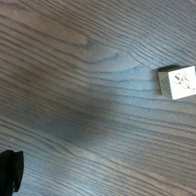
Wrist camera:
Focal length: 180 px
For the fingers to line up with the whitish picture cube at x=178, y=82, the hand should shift 0.080 m to the right.
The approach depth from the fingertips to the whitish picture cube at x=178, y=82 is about 0.106 m.
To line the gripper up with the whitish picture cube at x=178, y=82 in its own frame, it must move 0.005 m up.
